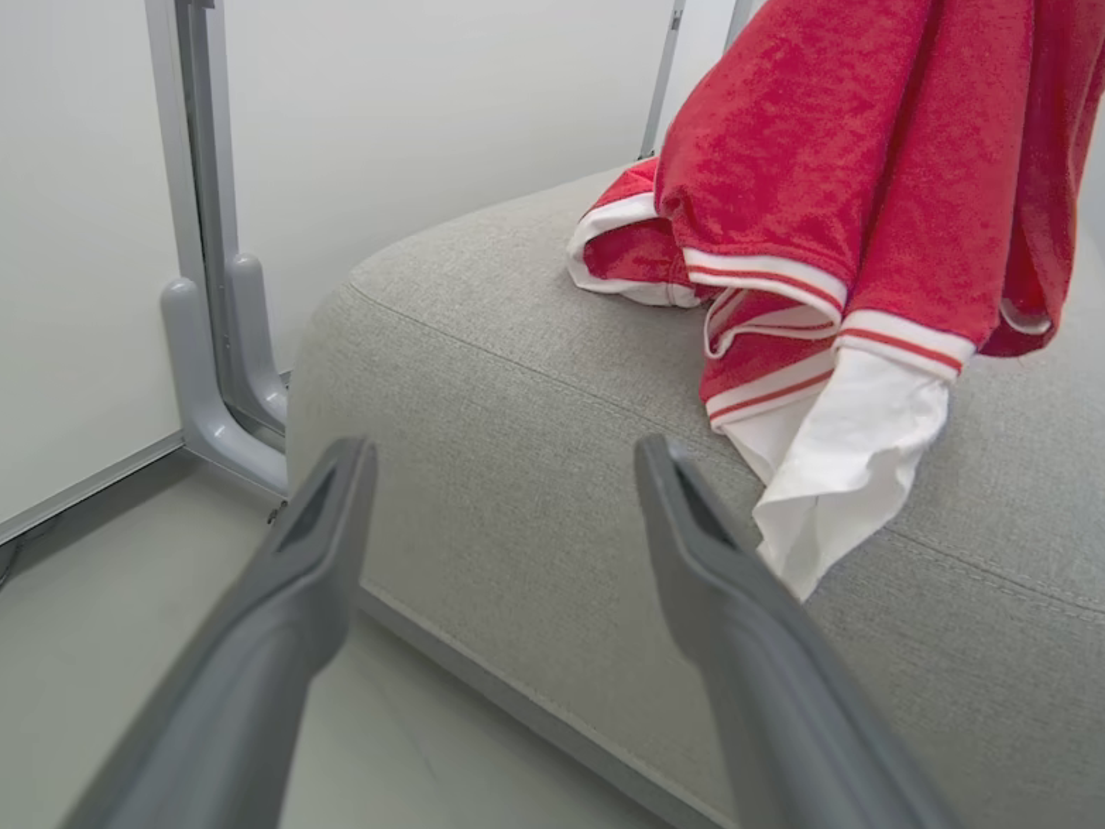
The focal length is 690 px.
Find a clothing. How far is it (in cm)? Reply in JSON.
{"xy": [840, 161], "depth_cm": 27.9}
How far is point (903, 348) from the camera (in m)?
0.259
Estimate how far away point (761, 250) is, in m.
0.297
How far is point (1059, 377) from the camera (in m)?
0.404
